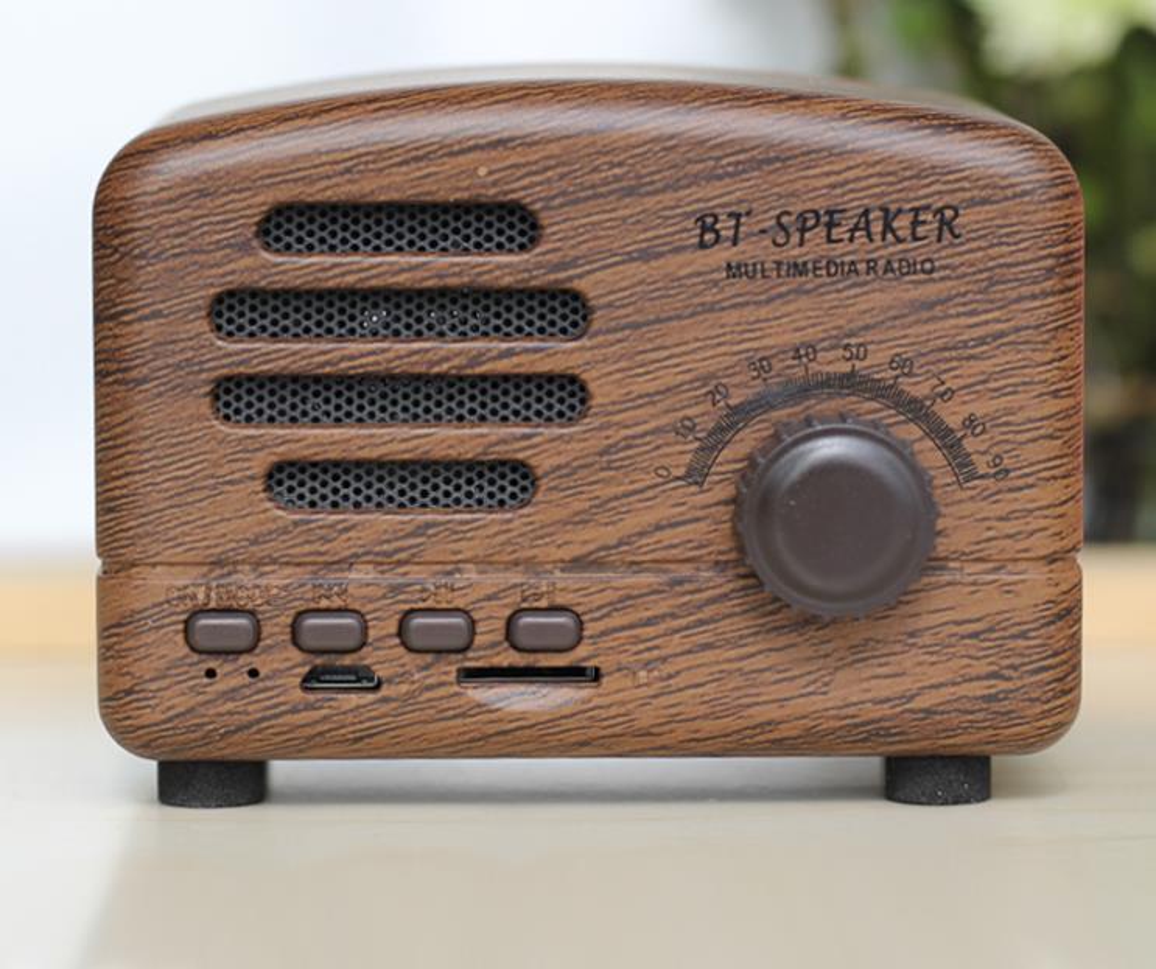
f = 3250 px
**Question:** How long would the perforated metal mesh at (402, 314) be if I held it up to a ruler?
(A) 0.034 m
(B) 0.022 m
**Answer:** (A)

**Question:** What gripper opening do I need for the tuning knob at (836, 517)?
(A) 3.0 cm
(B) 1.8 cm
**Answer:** (B)

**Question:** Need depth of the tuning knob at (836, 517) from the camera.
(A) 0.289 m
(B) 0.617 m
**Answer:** (A)

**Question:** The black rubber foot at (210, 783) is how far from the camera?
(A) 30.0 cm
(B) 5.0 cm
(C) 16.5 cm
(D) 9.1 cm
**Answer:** (A)

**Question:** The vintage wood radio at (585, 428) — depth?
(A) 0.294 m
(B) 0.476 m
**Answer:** (A)

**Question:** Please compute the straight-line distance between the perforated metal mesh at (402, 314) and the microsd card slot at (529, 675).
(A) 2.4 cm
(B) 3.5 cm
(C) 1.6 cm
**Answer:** (B)

